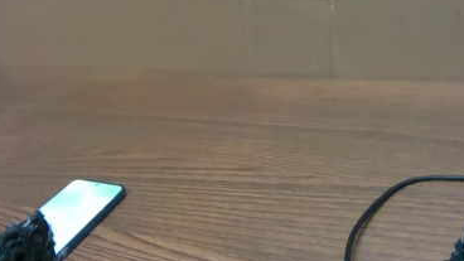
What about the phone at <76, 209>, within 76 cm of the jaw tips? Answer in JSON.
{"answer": true}

